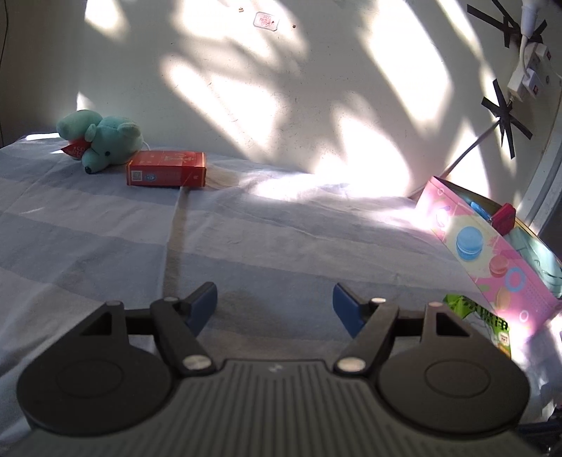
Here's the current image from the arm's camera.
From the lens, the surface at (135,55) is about 28.4 cm away.
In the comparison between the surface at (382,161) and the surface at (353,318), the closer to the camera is the surface at (353,318).
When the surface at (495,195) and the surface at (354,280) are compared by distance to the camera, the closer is the surface at (354,280).
